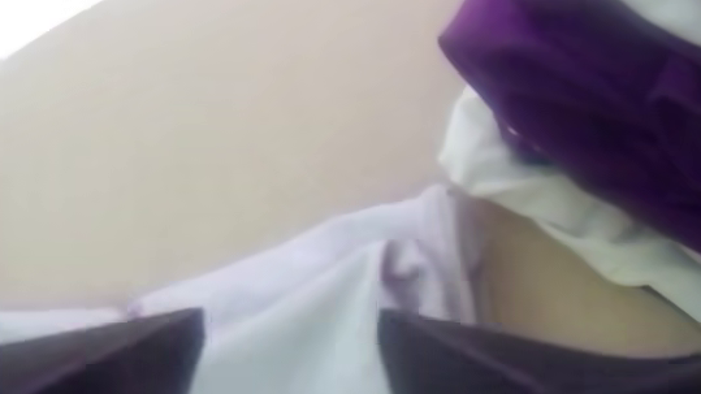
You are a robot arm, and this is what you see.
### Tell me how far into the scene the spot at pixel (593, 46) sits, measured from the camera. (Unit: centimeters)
10.8

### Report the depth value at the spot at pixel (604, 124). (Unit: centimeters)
12.8

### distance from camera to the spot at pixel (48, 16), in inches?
14.9

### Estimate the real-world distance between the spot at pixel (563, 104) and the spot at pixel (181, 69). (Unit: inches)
9.8

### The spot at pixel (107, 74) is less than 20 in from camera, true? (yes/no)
yes

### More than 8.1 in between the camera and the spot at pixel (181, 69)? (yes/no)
yes

